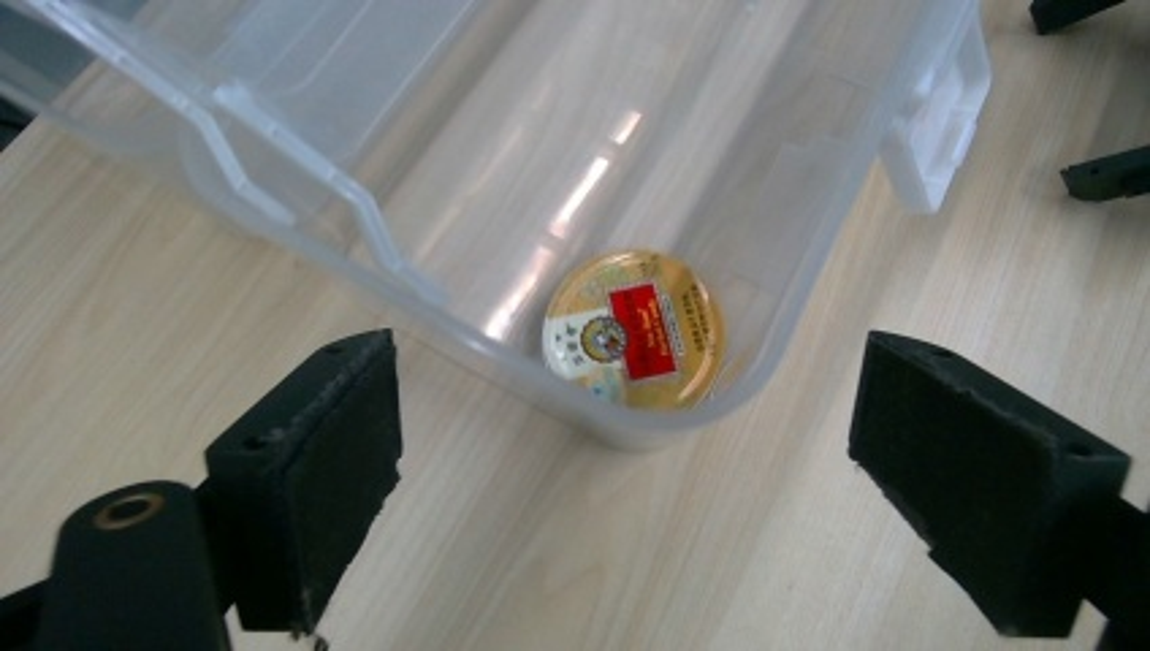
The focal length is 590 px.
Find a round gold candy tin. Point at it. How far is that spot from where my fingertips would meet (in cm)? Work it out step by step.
Where the fingertips would meet: pixel (625, 365), depth ~ 11.4 cm
Round gold candy tin: pixel (633, 324), depth ~ 24.3 cm
Forward = object depth - fingertip depth = 24.3 - 11.4 = 12.9 cm
Right of the fingertips ~ 1.4 cm
Down from the fingertips ~ -0.8 cm
Total distance = sqrt(forward**2 + right**2 + down**2) = sqrt(12.9**2 + 1.4**2 + (-0.8)**2) = 13.0 cm
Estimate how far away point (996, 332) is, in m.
0.249
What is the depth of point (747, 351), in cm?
25.1
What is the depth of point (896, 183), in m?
0.205
